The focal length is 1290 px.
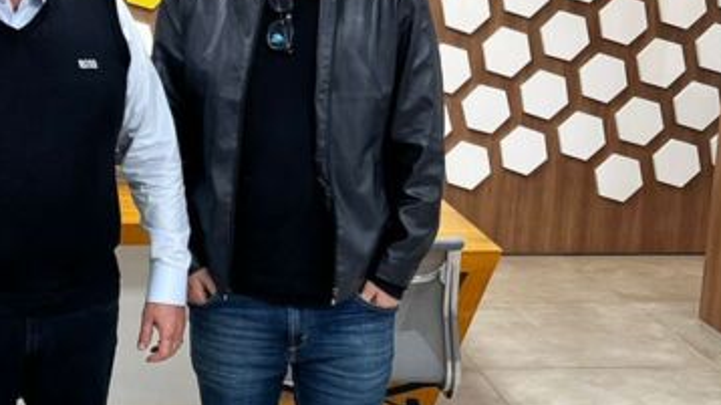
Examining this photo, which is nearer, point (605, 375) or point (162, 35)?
point (162, 35)

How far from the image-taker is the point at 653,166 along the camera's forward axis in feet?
22.3

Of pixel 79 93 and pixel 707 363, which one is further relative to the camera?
pixel 707 363

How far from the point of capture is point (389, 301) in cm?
232

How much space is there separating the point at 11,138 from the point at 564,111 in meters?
4.90

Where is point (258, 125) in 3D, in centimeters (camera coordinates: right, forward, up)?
(-18, 224, 13)

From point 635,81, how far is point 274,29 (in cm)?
475

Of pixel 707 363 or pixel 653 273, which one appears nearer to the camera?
pixel 707 363

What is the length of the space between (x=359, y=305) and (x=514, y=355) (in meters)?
2.72

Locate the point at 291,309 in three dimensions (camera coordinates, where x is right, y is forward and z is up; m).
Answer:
(-0.13, 2.32, -0.19)

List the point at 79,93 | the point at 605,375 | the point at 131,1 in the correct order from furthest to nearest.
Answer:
the point at 131,1 → the point at 605,375 → the point at 79,93

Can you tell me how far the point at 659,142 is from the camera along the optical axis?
267 inches

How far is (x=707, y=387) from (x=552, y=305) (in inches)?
45.0

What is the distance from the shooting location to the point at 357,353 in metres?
2.34

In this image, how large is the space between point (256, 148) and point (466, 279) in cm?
164

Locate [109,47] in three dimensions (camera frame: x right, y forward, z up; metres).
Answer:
(-0.42, 2.14, 0.26)

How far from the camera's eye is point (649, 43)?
21.9 feet

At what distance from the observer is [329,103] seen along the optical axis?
2.22 meters

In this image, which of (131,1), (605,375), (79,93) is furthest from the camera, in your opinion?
(131,1)

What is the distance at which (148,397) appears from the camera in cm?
409

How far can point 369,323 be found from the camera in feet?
7.68

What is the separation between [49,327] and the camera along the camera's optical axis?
7.01 feet

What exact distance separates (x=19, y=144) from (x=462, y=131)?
4663 millimetres
